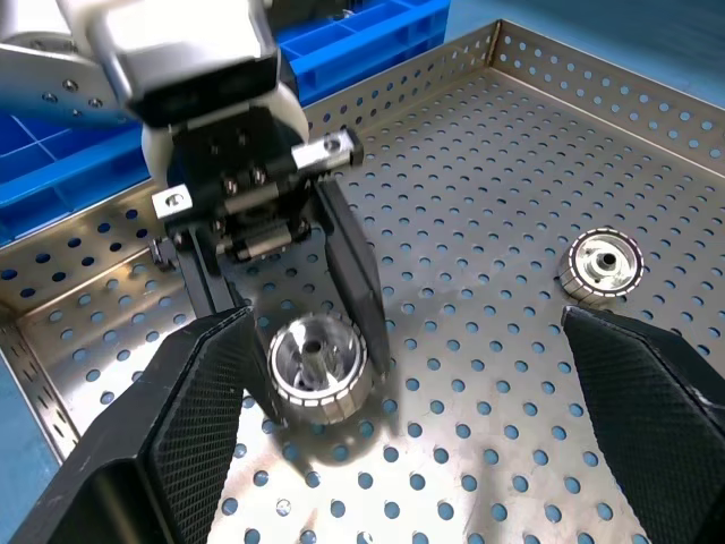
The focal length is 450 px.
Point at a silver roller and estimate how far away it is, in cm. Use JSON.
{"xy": [603, 265], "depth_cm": 22.4}
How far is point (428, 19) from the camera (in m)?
0.328
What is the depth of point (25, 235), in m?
0.205
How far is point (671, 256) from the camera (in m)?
0.260
